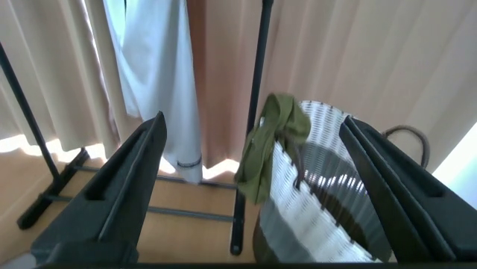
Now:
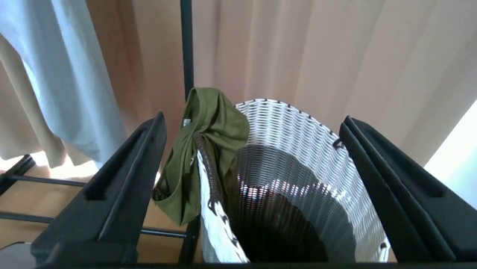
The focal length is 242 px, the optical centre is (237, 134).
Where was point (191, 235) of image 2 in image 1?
[239, 219]
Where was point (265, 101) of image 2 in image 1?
[310, 102]
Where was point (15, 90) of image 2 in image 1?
[88, 91]
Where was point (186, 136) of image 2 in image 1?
[268, 131]
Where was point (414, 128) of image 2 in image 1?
[432, 127]
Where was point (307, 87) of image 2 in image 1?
[341, 91]
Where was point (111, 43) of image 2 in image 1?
hidden
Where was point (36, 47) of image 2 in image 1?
[159, 61]
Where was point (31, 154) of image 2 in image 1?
[86, 147]
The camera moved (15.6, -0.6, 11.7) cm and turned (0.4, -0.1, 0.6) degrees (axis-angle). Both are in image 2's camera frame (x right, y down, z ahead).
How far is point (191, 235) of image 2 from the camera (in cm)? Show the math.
In image 1: (239, 219)
Lens distortion: small
Without the rotation = (239, 219) rotated by (-0.4, 0.1, -0.6) degrees = (240, 221)
Shift in x = 240 - 191 = 49 px
Pixels from centre = 240 - 237 = 3 px
Depth = (focal length × move right - pixels from centre × move ahead) / shift = (242 × 15.6 - 3 × 11.7) / 49 = (3775.2 - 35.1) / 49 = 3740.1 / 49 = 76.3 cm
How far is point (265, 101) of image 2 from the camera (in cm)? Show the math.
In image 1: (310, 102)
Lens distortion: small
Without the rotation = (310, 102) rotated by (-0.4, 0.1, -0.6) degrees = (310, 103)
Shift in x = 310 - 265 = 45 px
Pixels from centre = 310 - 237 = 73 px
Depth = (focal length × move right - pixels from centre × move ahead) / shift = (242 × 15.6 - 73 × 11.7) / 45 = (3775.2 - 854.1) / 45 = 2921.1 / 45 = 64.9 cm
